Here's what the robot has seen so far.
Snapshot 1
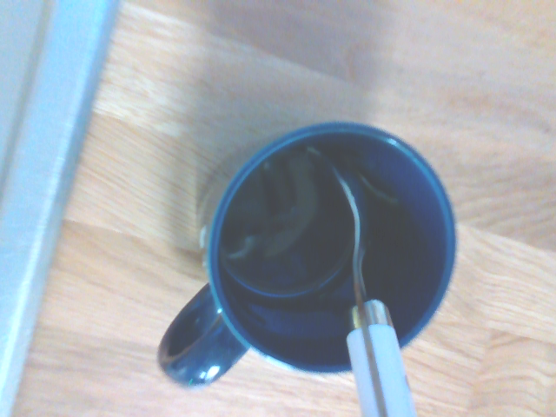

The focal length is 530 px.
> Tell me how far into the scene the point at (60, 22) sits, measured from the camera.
About 22.7 cm
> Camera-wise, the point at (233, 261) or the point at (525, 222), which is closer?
The point at (233, 261)
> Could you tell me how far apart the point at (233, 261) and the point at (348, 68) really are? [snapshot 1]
About 11.2 cm
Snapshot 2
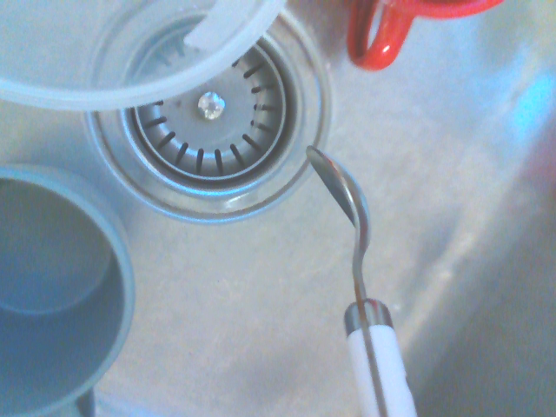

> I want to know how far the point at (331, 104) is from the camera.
About 27.1 cm
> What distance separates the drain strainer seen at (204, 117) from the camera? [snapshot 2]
About 27.6 cm
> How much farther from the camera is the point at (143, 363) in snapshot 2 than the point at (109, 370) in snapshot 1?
3.8 cm
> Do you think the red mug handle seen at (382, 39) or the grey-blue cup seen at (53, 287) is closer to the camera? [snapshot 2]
The red mug handle
